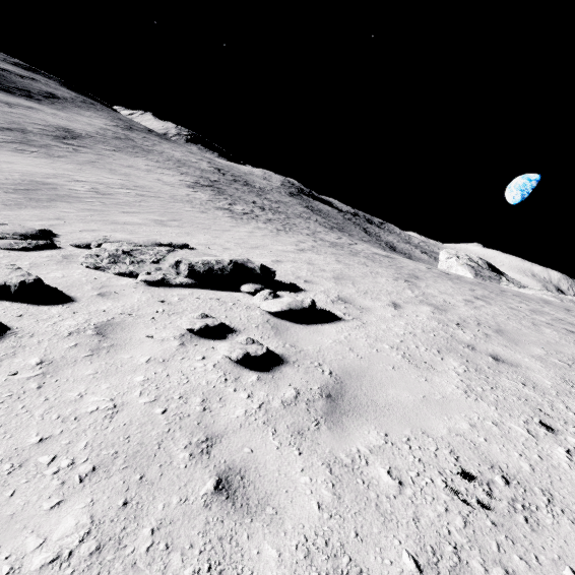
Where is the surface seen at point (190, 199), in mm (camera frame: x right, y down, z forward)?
(-8216, -7482, 27862)

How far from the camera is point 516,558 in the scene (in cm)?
182

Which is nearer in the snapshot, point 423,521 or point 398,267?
point 423,521

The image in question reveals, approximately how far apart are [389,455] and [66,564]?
206 centimetres

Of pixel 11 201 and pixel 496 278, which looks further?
pixel 496 278

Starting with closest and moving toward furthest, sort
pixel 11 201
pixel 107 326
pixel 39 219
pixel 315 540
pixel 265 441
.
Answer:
pixel 315 540
pixel 265 441
pixel 107 326
pixel 39 219
pixel 11 201

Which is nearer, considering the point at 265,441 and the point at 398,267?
the point at 265,441

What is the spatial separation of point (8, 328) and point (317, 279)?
18.9ft

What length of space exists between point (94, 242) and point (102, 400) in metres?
6.70

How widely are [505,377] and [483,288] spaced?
1056 cm

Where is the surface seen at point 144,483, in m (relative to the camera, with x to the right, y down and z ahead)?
(-0.88, 1.21, 2.04)

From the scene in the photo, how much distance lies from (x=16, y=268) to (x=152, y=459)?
4316 mm

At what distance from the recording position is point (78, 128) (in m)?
53.5

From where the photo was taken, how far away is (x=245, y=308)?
211 inches

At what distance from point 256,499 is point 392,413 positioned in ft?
5.08

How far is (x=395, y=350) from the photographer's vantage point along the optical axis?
440 centimetres

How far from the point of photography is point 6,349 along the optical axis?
339 centimetres

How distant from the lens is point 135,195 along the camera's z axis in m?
22.4

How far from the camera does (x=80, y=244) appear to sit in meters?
8.05

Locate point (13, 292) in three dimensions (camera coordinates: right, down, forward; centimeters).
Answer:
(-369, 6, 449)

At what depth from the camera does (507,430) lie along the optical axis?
117 inches

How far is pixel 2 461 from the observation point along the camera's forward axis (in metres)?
2.12

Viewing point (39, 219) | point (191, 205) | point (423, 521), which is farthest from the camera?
point (191, 205)
